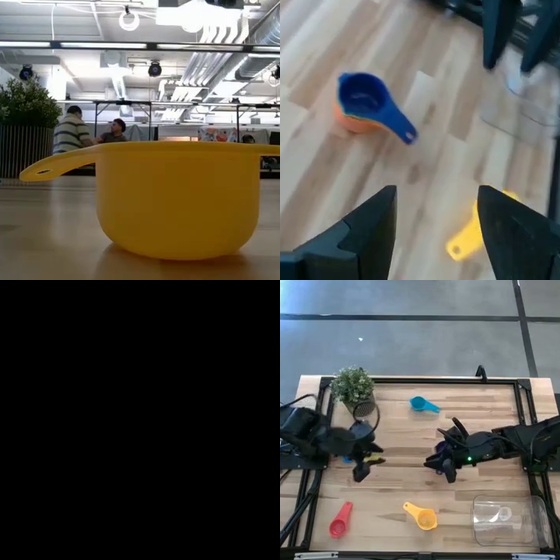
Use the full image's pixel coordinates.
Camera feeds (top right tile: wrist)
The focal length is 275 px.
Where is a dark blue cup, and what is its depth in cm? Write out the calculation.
Pixel: (368, 101)
Edge pixels: (372, 129), (384, 82)
Apparent span = sqrt((384 - 372)^2 + (129 - 82)^2) = 49 px
Physical span: about 7.7 cm
Distance = focal length * physical span / apparent span = 275 * 7.7 / 49 = 43.2 cm
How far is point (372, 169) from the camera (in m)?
0.432
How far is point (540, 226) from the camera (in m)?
0.072
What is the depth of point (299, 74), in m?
0.455
